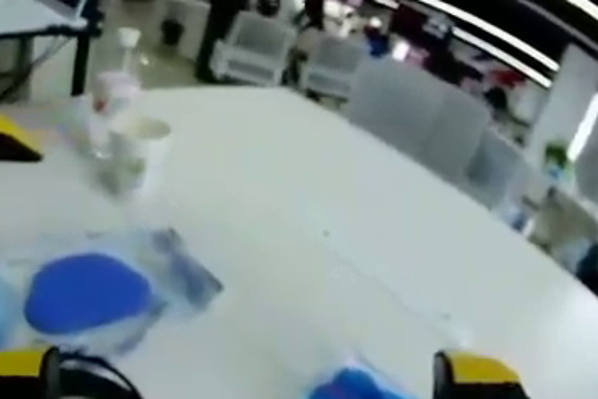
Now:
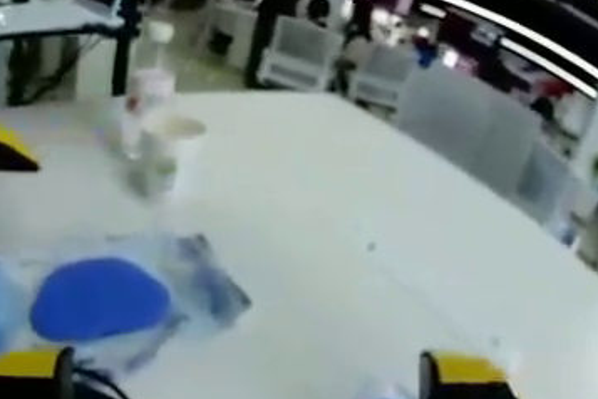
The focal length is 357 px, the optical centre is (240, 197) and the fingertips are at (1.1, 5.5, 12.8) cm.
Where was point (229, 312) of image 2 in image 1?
[204, 297]
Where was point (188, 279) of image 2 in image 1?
[166, 269]
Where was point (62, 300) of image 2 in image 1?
[53, 295]
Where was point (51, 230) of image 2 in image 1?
[32, 229]
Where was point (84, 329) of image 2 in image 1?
[76, 320]
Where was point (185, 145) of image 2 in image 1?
[153, 145]
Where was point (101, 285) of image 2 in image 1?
[86, 279]
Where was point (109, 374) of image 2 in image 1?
[105, 358]
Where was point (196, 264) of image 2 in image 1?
[172, 255]
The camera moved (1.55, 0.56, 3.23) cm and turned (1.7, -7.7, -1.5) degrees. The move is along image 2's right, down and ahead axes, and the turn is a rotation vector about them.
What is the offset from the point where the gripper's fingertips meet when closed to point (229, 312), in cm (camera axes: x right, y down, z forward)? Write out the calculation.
Match in image 1: (204, 297)
Lens distortion: small
Corrected for the turn = (204, 297) rotated by (-1.7, 7.7, 1.5) degrees = (249, 308)
Parallax in x = 249 - 229 = 20 px
Pixels from centre = 249 - 240 = 9 px
Depth = (focal length × move right - pixels from centre × move ahead) / parallax = (357 × 1.55 - 9 × 3.23) / 20 = (553.35 - 29.07) / 20 = 524.28 / 20 = 26.2 cm
Right of the camera ≈ -0.9 cm
Down from the camera ≈ 8.8 cm
Offset = (right, down, depth) - fingertips = (-0.9, 8.8, 26.2) - (1.1, 5.5, 12.8) = (-2.0, 3.3, 13.4) cm
Between the fingers? no
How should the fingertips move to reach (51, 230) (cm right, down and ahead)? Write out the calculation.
Match in image 1: (32, 229)
Lens distortion: too large to triangulate
Depth by eye ≈ 30.8 cm
Right of the camera ≈ -18.3 cm
Down from the camera ≈ 3.2 cm
Offset = (right, down, depth) - fingertips = (-18.3, 3.2, 30.8) - (1.1, 5.5, 12.8) = (-19.4, -2.3, 18.0) cm
Between the fingers? no
